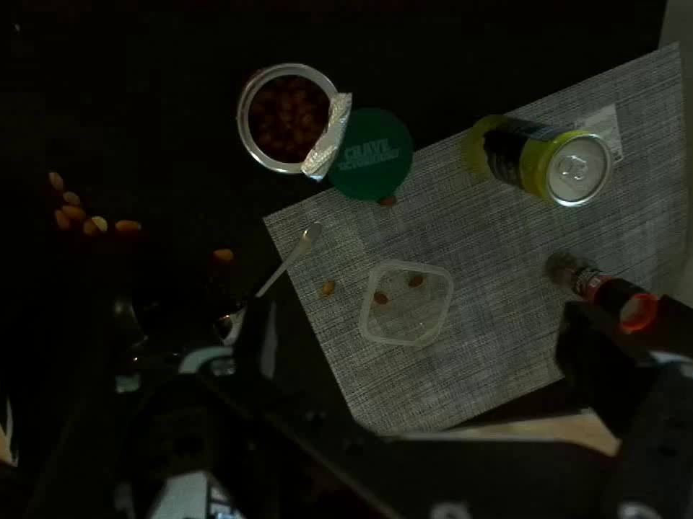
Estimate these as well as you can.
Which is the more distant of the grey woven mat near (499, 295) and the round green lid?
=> the grey woven mat
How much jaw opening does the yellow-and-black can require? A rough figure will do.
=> 2 inches
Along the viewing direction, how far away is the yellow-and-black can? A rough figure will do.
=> 16 inches
